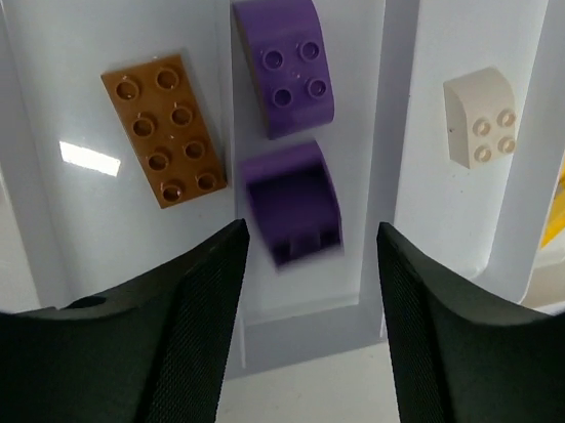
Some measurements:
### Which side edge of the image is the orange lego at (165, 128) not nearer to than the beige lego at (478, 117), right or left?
right

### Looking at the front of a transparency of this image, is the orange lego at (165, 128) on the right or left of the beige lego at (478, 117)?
left

